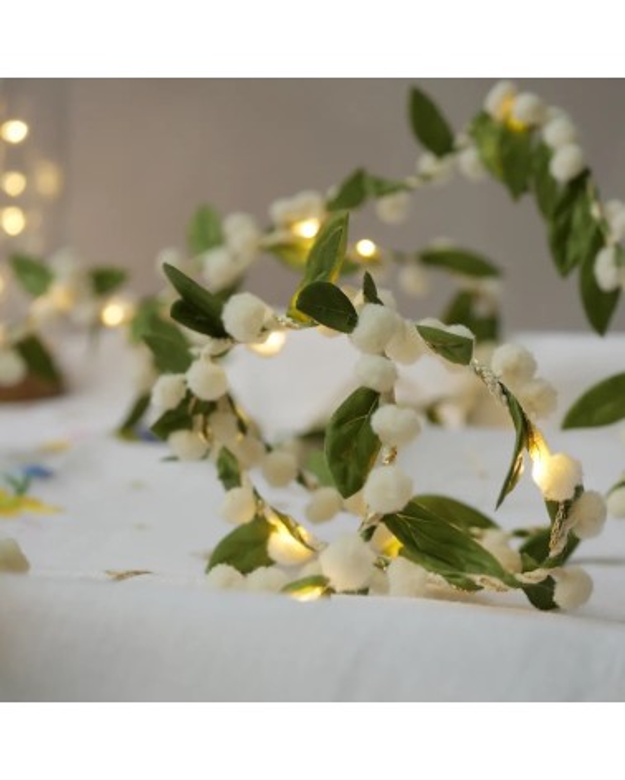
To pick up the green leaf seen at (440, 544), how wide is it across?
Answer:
1.9 centimeters
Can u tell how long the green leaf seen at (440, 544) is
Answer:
5.6 centimeters
